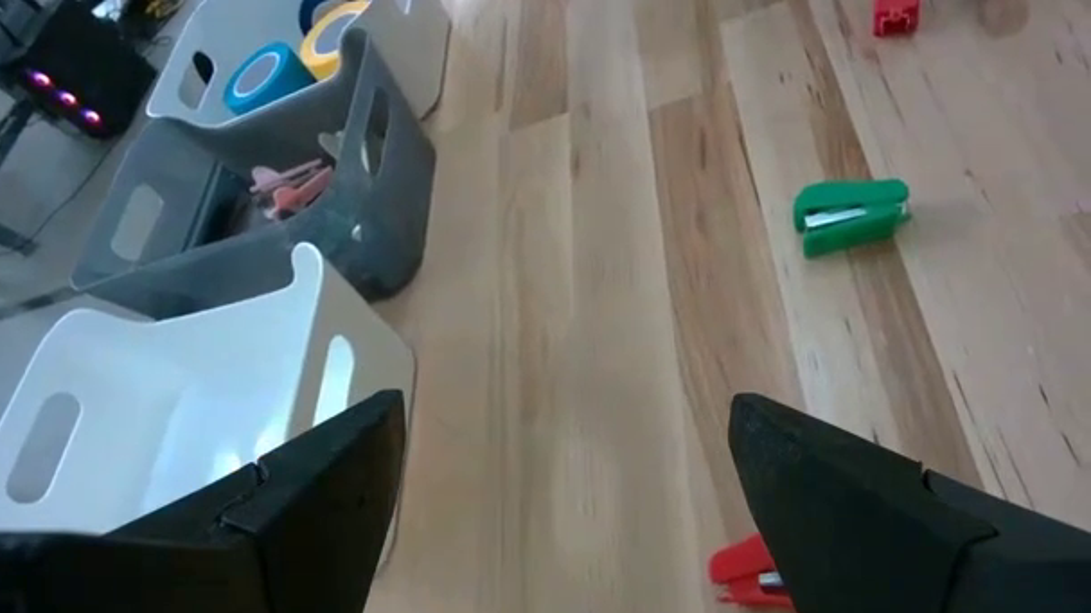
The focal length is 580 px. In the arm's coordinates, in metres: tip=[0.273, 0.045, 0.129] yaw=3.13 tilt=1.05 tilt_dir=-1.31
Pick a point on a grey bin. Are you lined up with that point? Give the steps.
Grey bin: pixel (189, 270)
Going straight down, the gripper lands at: (702, 577)
Offset right in the picture ~ -0.209 m
Offset up in the picture ~ 0.148 m
Picture right, in the arm's axes = (cos(yaw), sin(yaw)) = (cos(3.13), sin(3.13)) = (-1.000, 0.012)
Picture up, in the arm's axes = (-sin(yaw), cos(yaw)) = (-0.012, -1.000)
Move = offset right * picture right + offset up * picture up = -0.209 * (-1.000, 0.012) + 0.148 * (-0.012, -1.000) = (0.207, -0.151) m
New position = tip + move = (0.273, 0.045) + (0.207, -0.151) = (0.480, -0.106) m
Distance to move = sqrt(0.207**2 + (-0.151)**2) = 0.256 m
Lined up (within 0.02 m)? 0.256 >= 0.02, so no
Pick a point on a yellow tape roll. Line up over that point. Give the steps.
Yellow tape roll: pixel (322, 42)
Going straight down, the gripper lands at: (702, 577)
Offset right in the picture ~ -0.173 m
Offset up in the picture ~ 0.341 m
Picture right, in the arm's axes = (cos(yaw), sin(yaw)) = (cos(3.13), sin(3.13)) = (-1.000, 0.012)
Picture up, in the arm's axes = (-sin(yaw), cos(yaw)) = (-0.012, -1.000)
Move = offset right * picture right + offset up * picture up = -0.173 * (-1.000, 0.012) + 0.341 * (-0.012, -1.000) = (0.169, -0.343) m
New position = tip + move = (0.273, 0.045) + (0.169, -0.343) = (0.442, -0.298) m
Distance to move = sqrt(0.169**2 + (-0.343)**2) = 0.382 m
Lined up already (within 0.02 m)? 0.382 >= 0.02, so no
